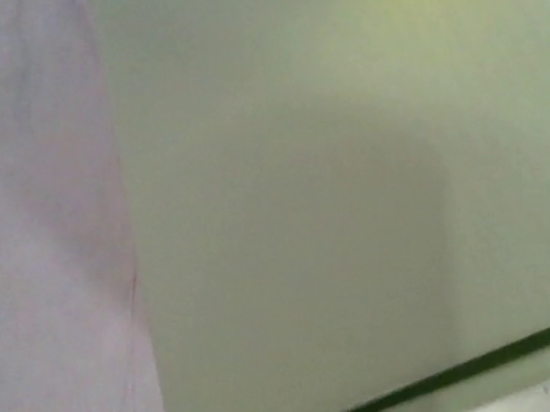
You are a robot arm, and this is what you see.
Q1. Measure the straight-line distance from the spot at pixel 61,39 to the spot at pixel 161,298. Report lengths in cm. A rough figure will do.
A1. Estimated: 16cm.

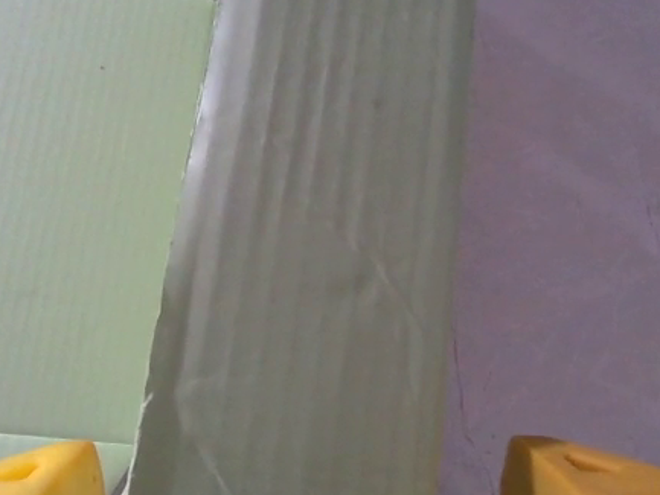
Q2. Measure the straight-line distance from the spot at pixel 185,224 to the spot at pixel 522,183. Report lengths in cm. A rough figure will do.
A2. Estimated: 15cm.

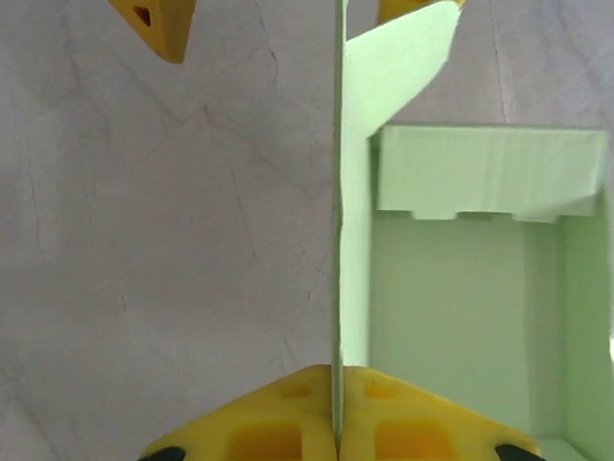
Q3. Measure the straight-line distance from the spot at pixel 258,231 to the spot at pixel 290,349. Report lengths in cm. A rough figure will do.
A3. Estimated: 7cm.

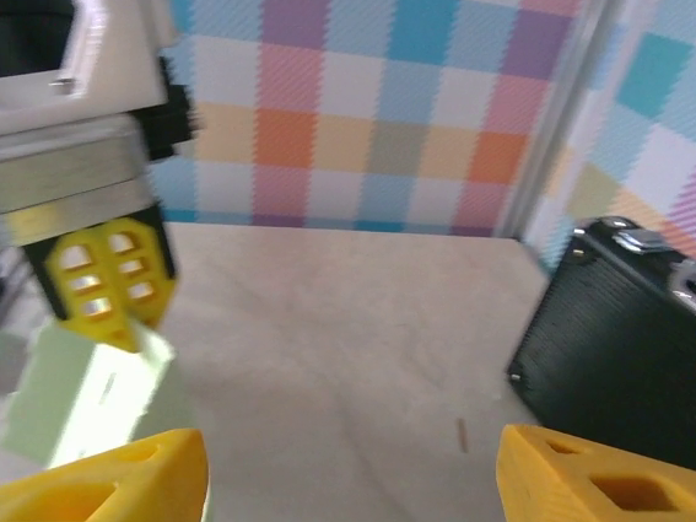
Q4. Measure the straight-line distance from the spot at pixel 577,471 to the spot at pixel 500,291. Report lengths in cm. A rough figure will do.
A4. Estimated: 65cm.

